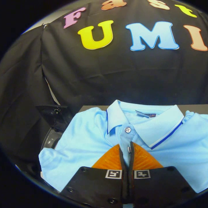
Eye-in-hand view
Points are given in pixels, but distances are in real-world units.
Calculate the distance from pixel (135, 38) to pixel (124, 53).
Close to 15.8 centimeters.
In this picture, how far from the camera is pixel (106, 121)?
The depth is 20.8 centimeters.
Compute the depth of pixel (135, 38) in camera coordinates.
I'd estimate 50.6 centimeters.
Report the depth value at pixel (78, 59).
Estimated at 75.1 centimeters.
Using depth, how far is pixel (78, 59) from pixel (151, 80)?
Around 66.3 centimeters, point to point.
